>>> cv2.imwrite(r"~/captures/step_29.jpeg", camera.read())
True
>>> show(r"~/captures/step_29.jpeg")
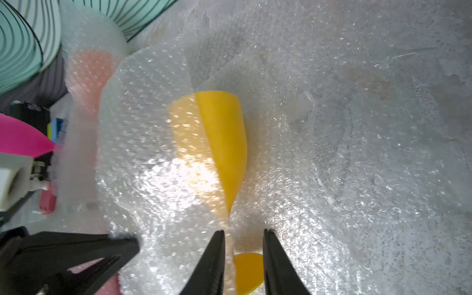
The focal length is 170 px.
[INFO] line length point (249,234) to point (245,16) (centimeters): 29
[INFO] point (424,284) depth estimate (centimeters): 14
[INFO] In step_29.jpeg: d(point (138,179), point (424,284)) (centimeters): 26
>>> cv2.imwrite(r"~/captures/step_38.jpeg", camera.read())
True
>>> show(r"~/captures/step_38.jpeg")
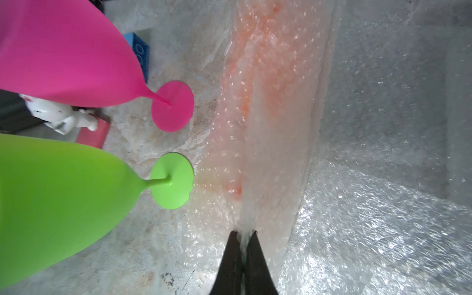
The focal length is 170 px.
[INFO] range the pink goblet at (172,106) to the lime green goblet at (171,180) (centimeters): 10
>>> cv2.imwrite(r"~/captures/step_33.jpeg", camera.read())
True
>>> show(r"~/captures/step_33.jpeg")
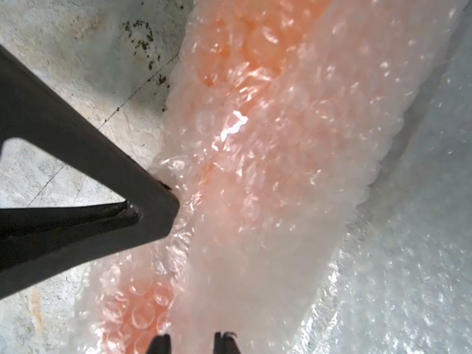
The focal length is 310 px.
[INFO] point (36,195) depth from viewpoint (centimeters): 19
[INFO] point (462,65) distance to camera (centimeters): 17
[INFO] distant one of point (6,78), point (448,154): point (448,154)
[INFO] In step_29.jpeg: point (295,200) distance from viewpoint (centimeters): 19
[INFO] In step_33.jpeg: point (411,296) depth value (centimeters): 18
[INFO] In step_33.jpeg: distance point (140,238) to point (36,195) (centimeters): 12
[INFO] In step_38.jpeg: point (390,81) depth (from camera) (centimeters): 18
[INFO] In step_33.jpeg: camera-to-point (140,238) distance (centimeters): 11
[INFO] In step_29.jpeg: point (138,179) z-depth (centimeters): 15
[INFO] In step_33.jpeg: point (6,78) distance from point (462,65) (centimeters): 20
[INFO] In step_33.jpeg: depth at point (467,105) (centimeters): 17
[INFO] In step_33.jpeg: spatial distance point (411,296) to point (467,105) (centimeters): 9
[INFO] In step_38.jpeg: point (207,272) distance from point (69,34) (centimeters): 25
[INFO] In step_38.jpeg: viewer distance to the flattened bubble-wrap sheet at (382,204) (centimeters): 17
